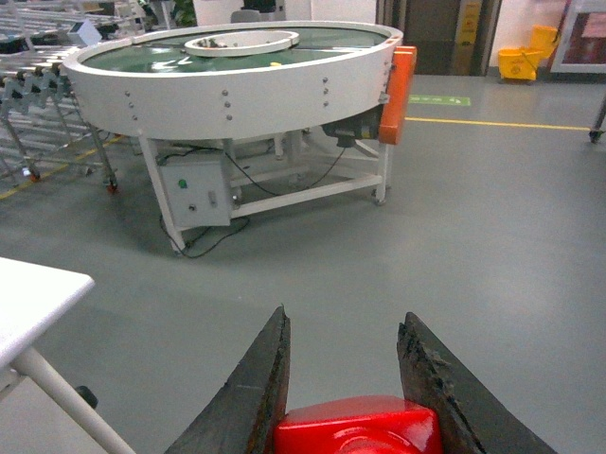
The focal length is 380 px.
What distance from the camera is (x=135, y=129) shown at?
147.9cm

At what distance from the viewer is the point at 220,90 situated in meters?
1.35

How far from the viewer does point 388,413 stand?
7.4 cm

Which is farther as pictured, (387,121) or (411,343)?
(387,121)

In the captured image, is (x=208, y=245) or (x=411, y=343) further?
(x=208, y=245)

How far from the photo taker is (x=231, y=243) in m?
1.92

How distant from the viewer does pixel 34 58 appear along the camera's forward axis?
2166 millimetres

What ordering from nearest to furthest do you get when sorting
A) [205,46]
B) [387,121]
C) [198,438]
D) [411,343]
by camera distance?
[198,438] → [411,343] → [387,121] → [205,46]

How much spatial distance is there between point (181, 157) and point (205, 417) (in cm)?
168.4

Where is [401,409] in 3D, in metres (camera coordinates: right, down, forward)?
(0.020, 0.038, 0.083)

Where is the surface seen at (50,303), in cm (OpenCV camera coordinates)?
(-35.2, 9.2, 51.8)

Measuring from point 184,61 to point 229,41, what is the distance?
0.58 m

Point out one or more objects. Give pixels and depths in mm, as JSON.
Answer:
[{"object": "red block", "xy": [358, 431], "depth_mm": 71}]

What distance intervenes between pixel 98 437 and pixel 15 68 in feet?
6.68

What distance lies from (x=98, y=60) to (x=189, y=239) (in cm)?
100.5

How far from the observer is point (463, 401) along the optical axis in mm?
67

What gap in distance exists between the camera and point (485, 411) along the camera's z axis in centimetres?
6.6

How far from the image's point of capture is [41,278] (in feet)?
1.83
